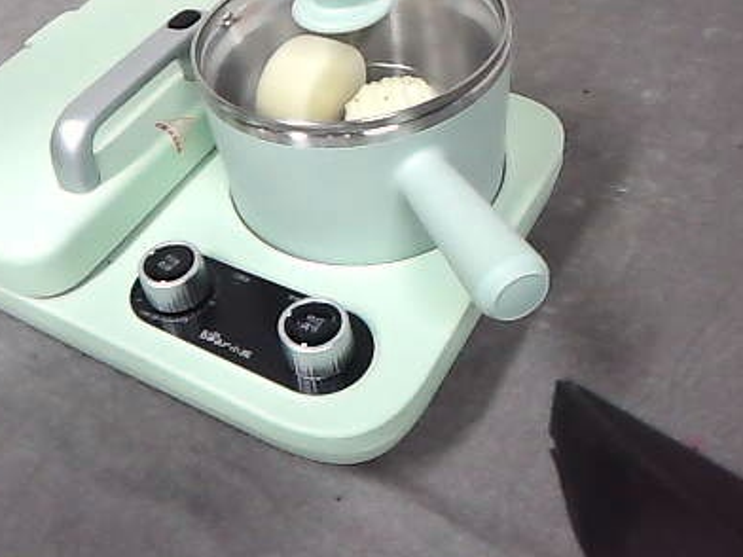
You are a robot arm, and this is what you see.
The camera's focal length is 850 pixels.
Q1. How far left or right of the fingertips is the smooth bun at (313, 78) in m?
A1. 0.027 to the right

Q2. What distance separates the smooth bun at (313, 78) from the camera in m? Number only.
A2. 0.440

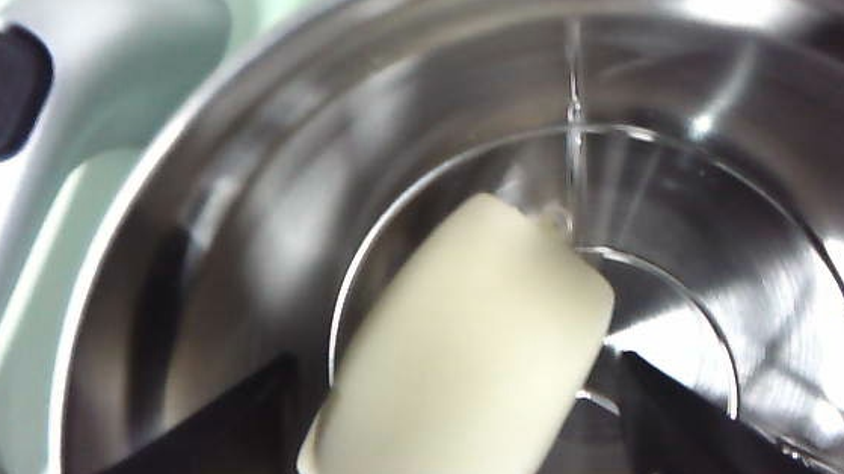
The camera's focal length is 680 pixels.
Q3. What distance separates the smooth cream cylindrical bun at (458, 440) from the camera in m? Number only.
A3. 0.105

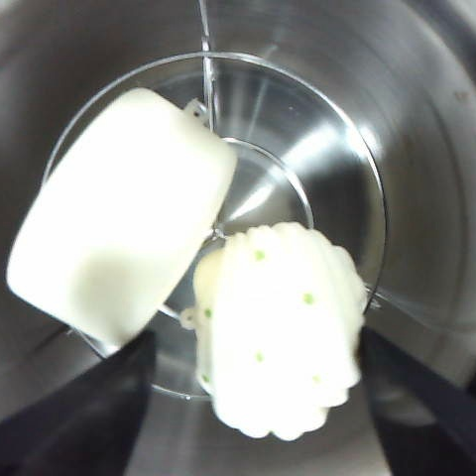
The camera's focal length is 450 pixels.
Q4. What distance separates the ridged green-specked bun at (279, 326) from the camera in m? Number only.
A4. 0.109

